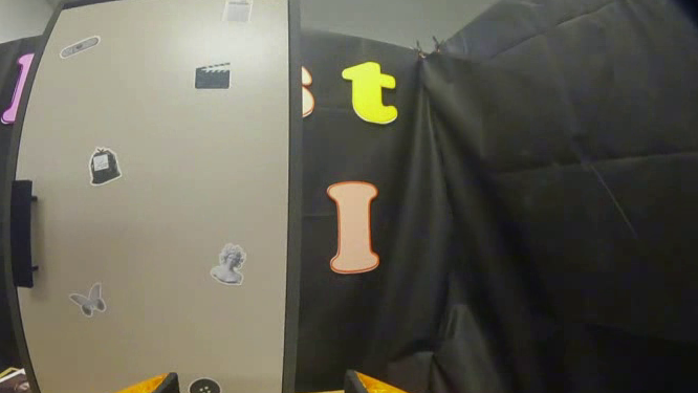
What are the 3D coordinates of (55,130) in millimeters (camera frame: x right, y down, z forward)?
(-358, -114, 297)

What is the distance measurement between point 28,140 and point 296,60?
383mm

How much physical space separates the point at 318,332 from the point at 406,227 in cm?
53.8

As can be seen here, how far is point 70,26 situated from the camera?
1.020ft

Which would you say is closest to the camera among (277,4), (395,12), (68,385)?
(68,385)

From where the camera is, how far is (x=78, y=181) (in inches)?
11.97

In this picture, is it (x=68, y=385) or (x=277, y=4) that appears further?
(x=277, y=4)

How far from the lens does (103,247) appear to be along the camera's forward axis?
30.8 centimetres

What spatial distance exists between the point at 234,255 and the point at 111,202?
16.6cm

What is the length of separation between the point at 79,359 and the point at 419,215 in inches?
40.32

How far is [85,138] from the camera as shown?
0.31 metres

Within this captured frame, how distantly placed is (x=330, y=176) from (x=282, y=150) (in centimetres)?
71.4

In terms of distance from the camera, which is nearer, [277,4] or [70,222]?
[70,222]

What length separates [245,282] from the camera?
0.37 m

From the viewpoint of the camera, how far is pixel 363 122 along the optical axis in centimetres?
114.0

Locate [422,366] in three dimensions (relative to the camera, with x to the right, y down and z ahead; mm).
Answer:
(277, 606, 955)

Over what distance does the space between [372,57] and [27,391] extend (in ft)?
4.98

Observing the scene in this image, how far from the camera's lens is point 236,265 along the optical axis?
364 mm

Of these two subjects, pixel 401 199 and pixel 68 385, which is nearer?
pixel 68 385

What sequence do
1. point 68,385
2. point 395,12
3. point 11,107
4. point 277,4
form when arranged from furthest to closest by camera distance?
point 395,12 → point 11,107 → point 277,4 → point 68,385

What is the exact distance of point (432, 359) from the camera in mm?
978

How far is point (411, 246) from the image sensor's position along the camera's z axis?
109.5cm

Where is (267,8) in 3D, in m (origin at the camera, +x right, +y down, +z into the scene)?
(-0.097, -0.326, 0.424)
